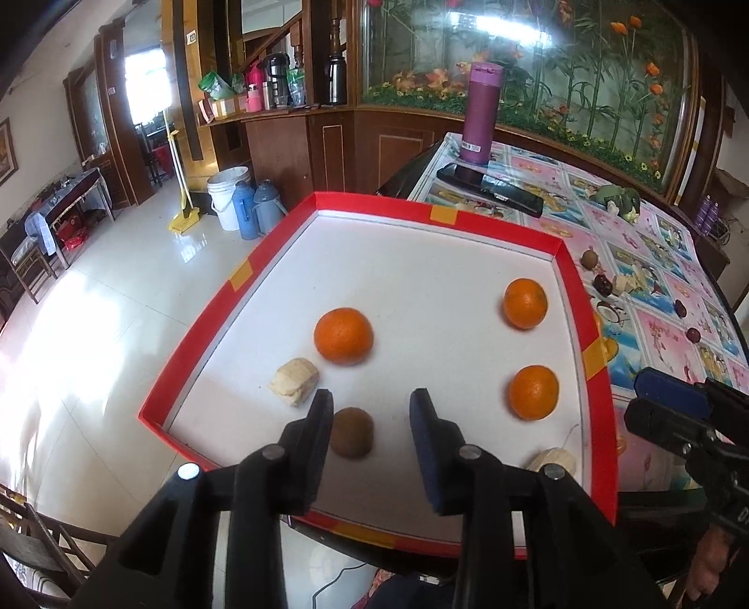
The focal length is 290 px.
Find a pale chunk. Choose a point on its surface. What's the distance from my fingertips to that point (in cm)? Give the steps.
Where the fingertips would meet: pixel (369, 398), depth ≈ 13.1 cm
Pale chunk: pixel (293, 381), depth ≈ 13.8 cm
Ahead = object depth - fingertip depth = 13.8 - 13.1 = 0.7 cm
Right of the fingertips ≈ -3.8 cm
Down from the fingertips ≈ -0.6 cm
Straight-line distance = sqrt(ahead^2 + right^2 + down^2) = sqrt(0.7^2 + (-3.8)^2 + (-0.6)^2) = 3.9 cm
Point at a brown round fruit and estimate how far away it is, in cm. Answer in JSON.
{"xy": [351, 432], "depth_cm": 12.9}
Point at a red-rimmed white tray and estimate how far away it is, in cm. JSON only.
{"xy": [435, 215], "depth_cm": 25.8}
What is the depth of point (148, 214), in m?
2.064
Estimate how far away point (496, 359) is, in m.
0.173
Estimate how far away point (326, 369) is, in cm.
16.9
